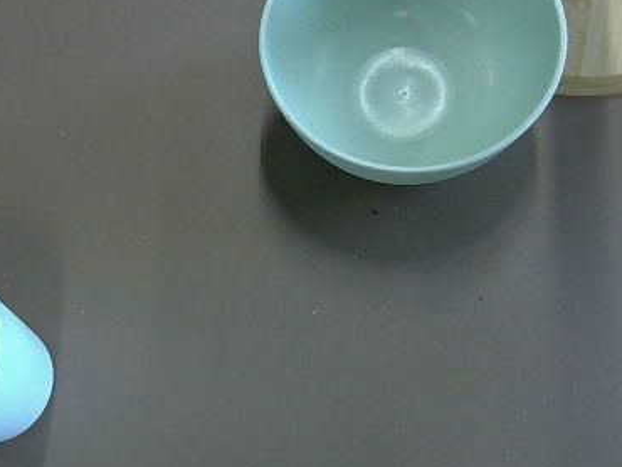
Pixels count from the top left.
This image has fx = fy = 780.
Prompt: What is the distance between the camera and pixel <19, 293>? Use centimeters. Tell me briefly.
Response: Pixel <19, 293> sits about 38.1 centimeters away.

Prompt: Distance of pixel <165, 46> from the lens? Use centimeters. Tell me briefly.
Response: It's 42.1 centimeters away.

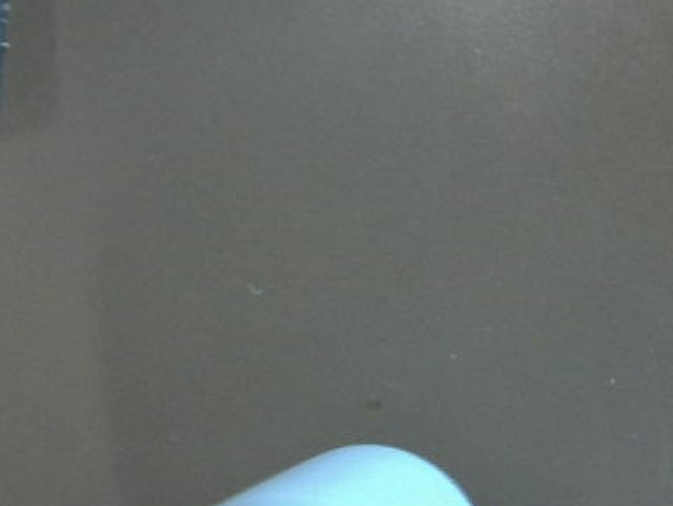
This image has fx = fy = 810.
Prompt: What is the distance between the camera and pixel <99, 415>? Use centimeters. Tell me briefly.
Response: Pixel <99, 415> sits about 23.0 centimeters away.

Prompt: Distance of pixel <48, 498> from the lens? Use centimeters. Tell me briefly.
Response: It's 22.9 centimeters away.

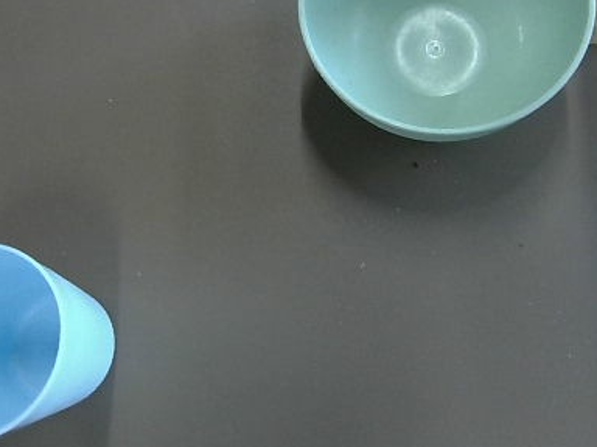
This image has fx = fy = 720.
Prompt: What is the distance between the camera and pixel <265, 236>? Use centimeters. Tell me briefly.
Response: Pixel <265, 236> sits about 36.6 centimeters away.

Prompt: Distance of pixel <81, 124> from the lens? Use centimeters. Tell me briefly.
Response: It's 39.1 centimeters away.

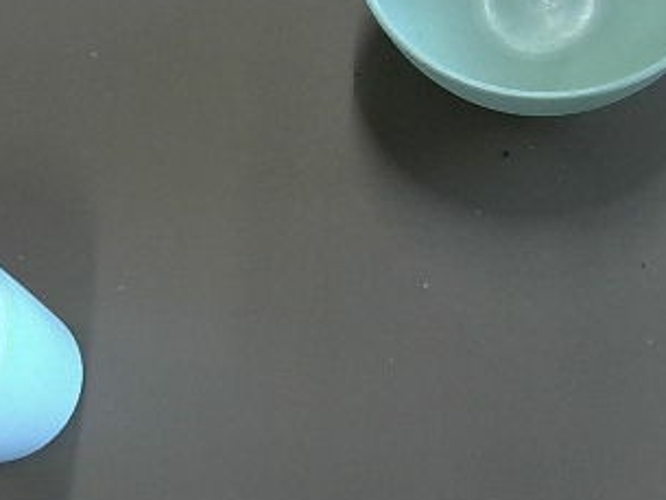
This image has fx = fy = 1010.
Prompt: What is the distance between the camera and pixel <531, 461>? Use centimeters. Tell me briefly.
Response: Pixel <531, 461> sits about 34.1 centimeters away.

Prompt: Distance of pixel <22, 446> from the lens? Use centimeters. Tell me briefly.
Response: It's 34.9 centimeters away.

